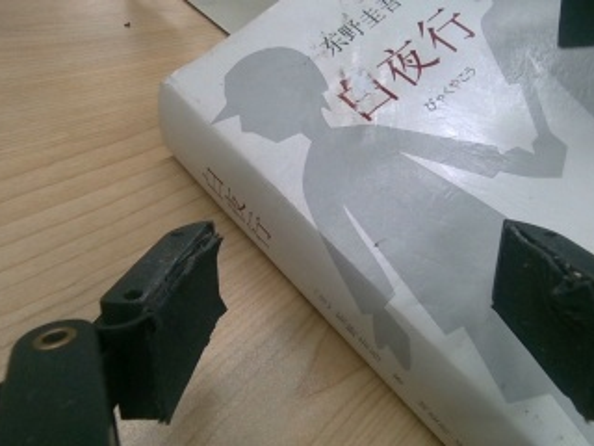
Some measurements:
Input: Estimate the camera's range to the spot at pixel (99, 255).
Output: Looks like 0.147 m.
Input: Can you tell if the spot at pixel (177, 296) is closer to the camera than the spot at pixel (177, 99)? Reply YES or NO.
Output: YES
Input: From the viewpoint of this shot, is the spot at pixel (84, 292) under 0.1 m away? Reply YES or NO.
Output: NO
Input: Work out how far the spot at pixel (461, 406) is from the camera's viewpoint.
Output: About 0.107 m from the camera.
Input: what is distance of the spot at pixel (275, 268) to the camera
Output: Maybe 0.157 m.
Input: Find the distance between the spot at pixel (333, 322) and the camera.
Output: Its depth is about 0.136 m.
